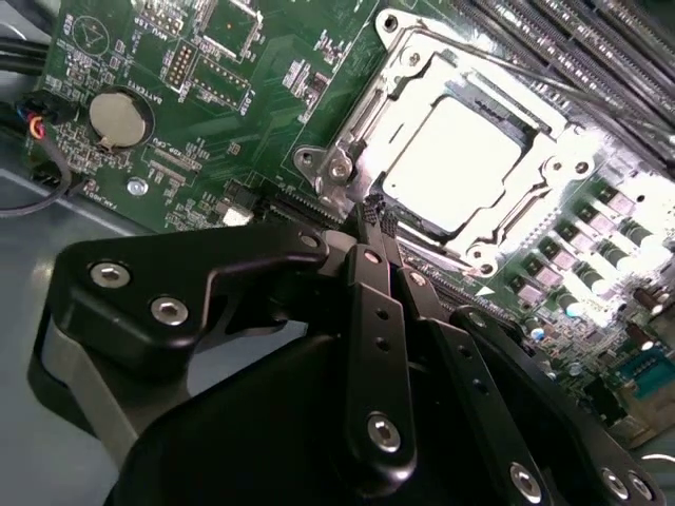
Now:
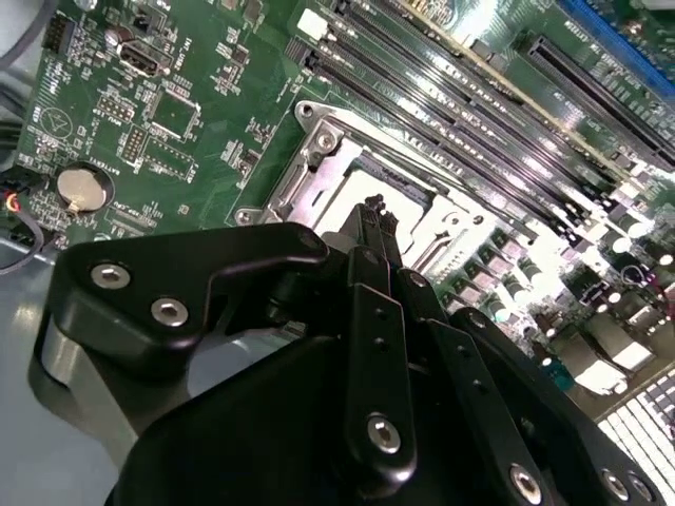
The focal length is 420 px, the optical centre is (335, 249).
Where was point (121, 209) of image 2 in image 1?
[161, 147]
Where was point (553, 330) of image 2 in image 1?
[660, 307]
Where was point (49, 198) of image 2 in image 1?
[78, 133]
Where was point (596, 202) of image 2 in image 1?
out of view
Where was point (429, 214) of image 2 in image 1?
[527, 157]
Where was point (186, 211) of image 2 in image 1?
[236, 151]
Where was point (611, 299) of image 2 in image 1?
out of view
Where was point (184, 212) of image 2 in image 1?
[234, 152]
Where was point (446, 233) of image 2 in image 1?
[543, 183]
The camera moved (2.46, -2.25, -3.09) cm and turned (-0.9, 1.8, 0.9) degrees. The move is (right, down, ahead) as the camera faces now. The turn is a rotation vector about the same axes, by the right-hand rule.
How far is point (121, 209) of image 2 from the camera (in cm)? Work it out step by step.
In image 1: (161, 147)
Lens distortion: small
Corrected for the turn = (161, 147) rotated by (0.9, -1.8, -0.9) degrees = (143, 141)
Disparity in y = 141 - 209 = -68 px
Pixels from centre = 141 - 249 = -108 px
Depth = (focal length * move down - pixels from centre * move ahead) / disparity = (420 * (-2.25) - (-108) * (-3.09)) / (-68) = (-945 - 333.72) / (-68) = -1278.72 / (-68) = 18.8 cm
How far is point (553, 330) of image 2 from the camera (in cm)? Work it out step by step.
In image 1: (660, 307)
Lens distortion: small
Corrected for the turn = (660, 307) rotated by (0.9, -1.8, -0.9) degrees = (640, 294)
Disparity in x = 640 - 553 = 87 px
Pixels from centre = 640 - 335 = 305 px
Depth = (focal length * move right - pixels from centre * move ahead) / disparity = (420 * 2.46 - 305 * (-3.09)) / 87 = (1033.2 - (-942.45)) / 87 = 1975.65 / 87 = 22.7 cm
